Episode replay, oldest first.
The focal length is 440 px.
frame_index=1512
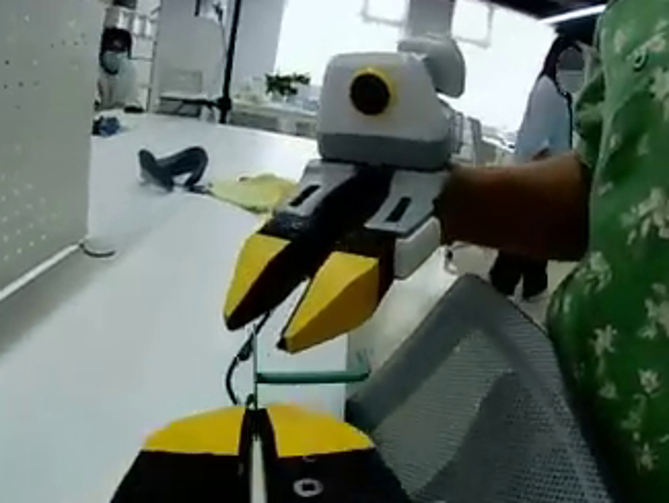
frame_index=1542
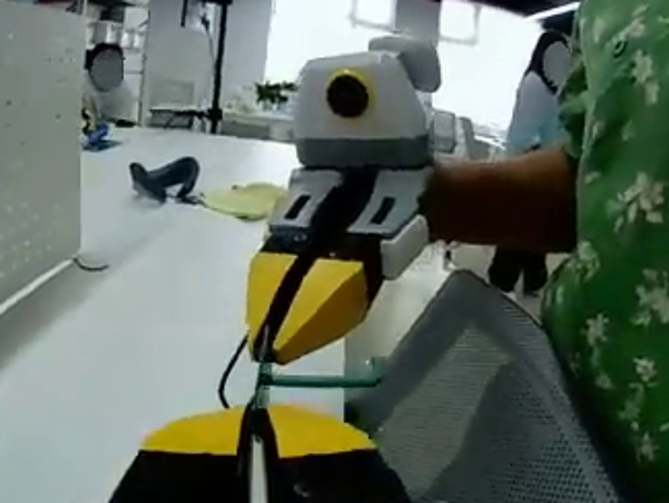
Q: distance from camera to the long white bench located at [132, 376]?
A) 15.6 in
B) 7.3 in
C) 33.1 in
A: A) 15.6 in
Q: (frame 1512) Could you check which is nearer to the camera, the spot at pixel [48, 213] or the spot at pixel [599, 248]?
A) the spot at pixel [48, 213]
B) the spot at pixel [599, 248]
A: B) the spot at pixel [599, 248]
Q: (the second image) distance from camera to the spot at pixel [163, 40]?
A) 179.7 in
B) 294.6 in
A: A) 179.7 in
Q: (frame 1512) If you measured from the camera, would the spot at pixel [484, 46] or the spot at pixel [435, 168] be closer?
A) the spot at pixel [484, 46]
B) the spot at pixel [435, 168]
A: B) the spot at pixel [435, 168]
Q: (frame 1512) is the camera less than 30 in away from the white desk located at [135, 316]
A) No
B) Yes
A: B) Yes
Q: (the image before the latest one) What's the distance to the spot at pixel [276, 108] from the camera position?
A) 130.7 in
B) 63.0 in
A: A) 130.7 in
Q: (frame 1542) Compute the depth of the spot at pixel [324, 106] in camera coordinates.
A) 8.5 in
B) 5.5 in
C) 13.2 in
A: A) 8.5 in
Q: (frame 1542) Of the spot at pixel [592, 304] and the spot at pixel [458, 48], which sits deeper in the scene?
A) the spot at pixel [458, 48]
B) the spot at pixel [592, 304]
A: A) the spot at pixel [458, 48]
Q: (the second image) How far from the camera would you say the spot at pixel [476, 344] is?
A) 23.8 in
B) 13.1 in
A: B) 13.1 in
